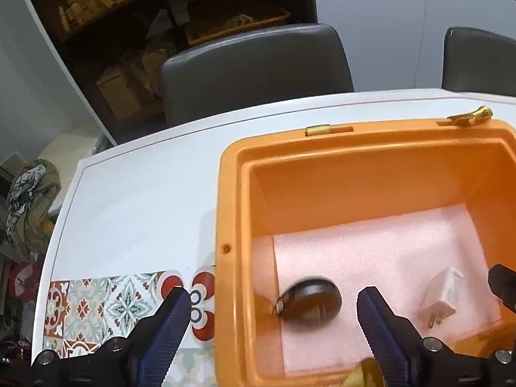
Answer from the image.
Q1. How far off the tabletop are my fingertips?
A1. 6.3 inches

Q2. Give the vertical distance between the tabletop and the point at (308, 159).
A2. 5.1 inches

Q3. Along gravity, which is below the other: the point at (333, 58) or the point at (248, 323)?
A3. the point at (333, 58)

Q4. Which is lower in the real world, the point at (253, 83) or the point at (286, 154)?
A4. the point at (253, 83)

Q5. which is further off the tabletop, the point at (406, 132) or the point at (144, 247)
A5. the point at (406, 132)

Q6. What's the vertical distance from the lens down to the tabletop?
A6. 11.3 inches

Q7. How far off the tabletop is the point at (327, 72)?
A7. 0.9 inches

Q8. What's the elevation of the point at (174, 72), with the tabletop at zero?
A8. 3.6 inches

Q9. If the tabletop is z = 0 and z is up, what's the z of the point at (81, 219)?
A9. 0.0 inches

